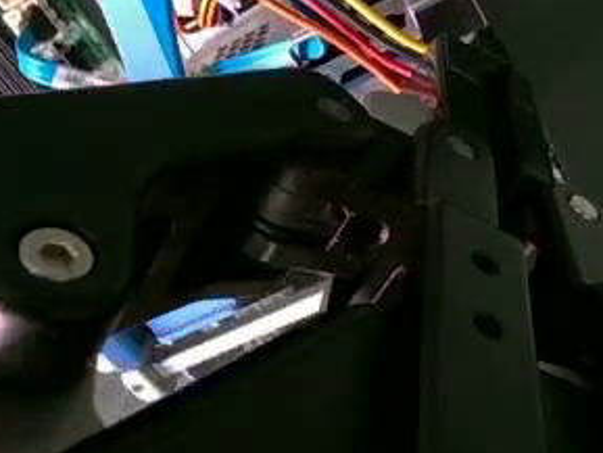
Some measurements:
The straight-line distance between the surface at (x=101, y=17) and the surface at (x=518, y=157) is 10.0 inches.
The depth at the surface at (x=528, y=182) is 5.0 inches.
The picture puts the surface at (x=101, y=17) at a depth of 13.5 inches.
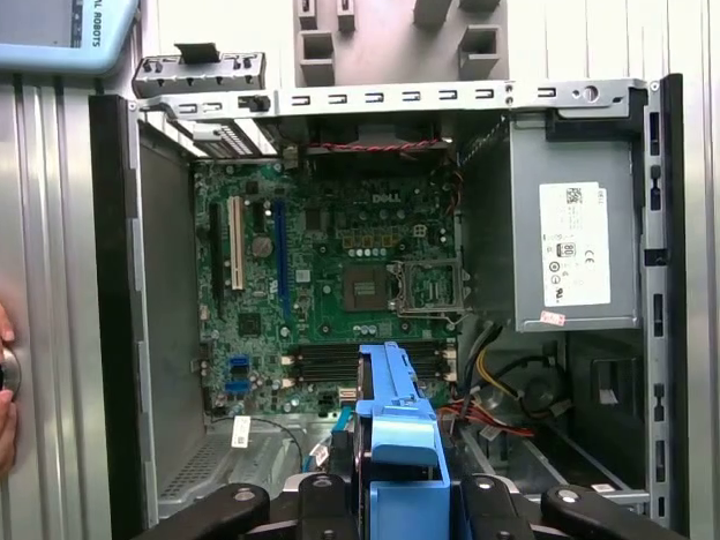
The straight-line distance between the surface at (x=21, y=152) and the surface at (x=397, y=275) is 15.3 inches.
The depth at the surface at (x=631, y=279) is 11.3 inches.
The picture puts the surface at (x=397, y=275) at a depth of 16.7 inches.
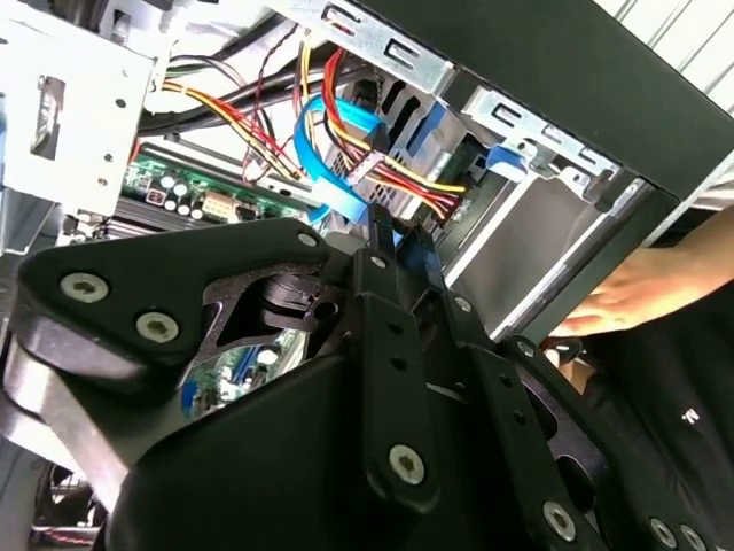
The straight-line distance between the surface at (x=481, y=114) and the surface at (x=260, y=370) is 14.2 inches.
The depth at the surface at (x=572, y=421) is 4.0 inches.
The picture puts the surface at (x=114, y=198) at a depth of 6.4 inches.
